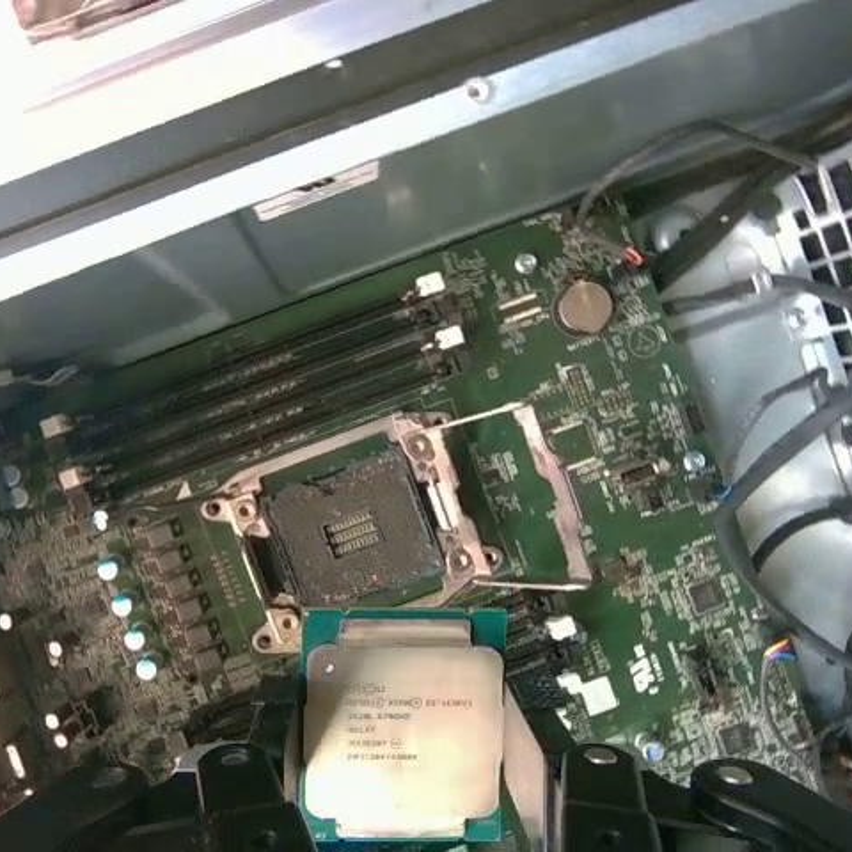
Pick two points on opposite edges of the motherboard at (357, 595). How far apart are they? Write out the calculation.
True span ≈ 28.8 cm
Edges: (29, 702), (720, 478)
Span in the image = √((720 - 29)² + (702 - 478)²) = 726 px
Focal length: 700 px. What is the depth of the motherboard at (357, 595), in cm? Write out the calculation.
Distance from the camera = focal length × true span / span in the image = 700 × 28.8 / 726 = 27.8 cm
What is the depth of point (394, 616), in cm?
15.7
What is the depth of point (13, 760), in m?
0.264
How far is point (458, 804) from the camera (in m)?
0.148
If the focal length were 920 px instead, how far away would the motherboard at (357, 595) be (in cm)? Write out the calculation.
Distance from the camera = focal length × true span / span in the image = 920 × 28.8 / 726 = 36.5 cm
